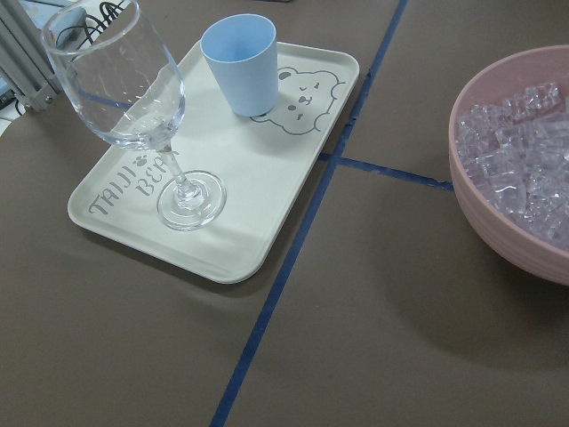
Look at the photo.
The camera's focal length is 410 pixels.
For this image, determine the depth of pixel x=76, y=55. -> Approximately 24.5 centimetres.
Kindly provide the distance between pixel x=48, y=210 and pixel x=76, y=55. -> Approximately 24.8 centimetres.
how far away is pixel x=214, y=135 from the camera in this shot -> Approximately 46.1 centimetres.
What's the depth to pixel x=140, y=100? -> Approximately 27.9 centimetres.
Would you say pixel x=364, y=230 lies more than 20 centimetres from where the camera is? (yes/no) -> Yes.
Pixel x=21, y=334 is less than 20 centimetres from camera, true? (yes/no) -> No.
